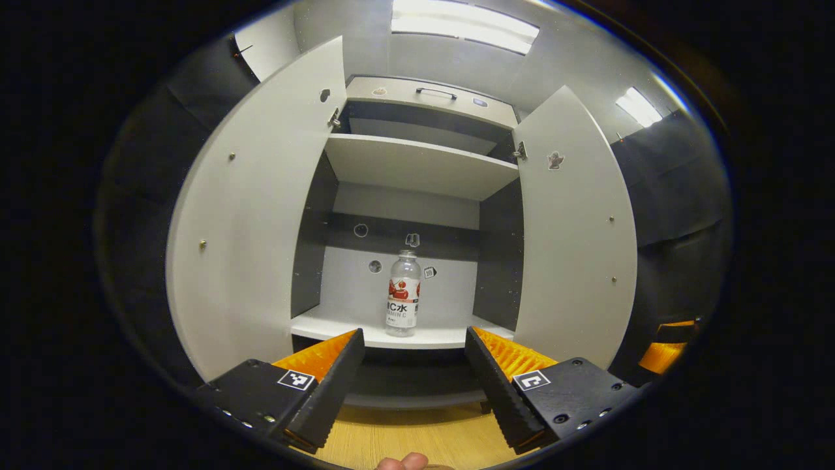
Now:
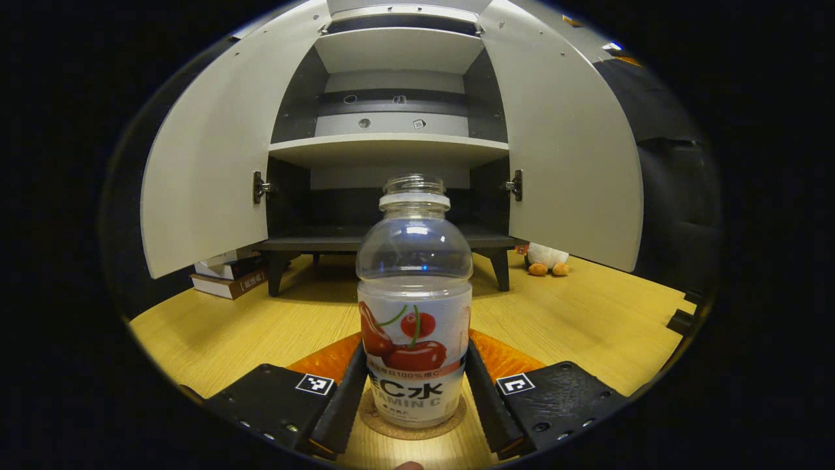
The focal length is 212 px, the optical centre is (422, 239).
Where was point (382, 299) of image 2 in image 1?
moved
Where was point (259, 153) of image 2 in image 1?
[283, 349]
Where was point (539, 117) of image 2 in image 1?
[551, 331]
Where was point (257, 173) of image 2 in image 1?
hidden
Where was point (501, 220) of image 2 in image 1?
hidden
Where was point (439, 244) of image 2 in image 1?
moved
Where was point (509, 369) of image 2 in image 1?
on the gripper
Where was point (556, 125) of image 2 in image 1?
[561, 349]
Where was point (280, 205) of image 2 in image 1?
hidden
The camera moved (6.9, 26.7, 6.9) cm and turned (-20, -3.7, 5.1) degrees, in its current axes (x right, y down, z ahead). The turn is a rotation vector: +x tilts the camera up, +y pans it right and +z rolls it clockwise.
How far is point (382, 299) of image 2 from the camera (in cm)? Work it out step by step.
Match in image 1: it moved, so can't triangulate
Depth by eye ≈ 8.5 cm
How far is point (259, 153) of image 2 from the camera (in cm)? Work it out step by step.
Match in image 1: (283, 349)
Lens distortion: too large to triangulate
Depth by eye ≈ 22.4 cm
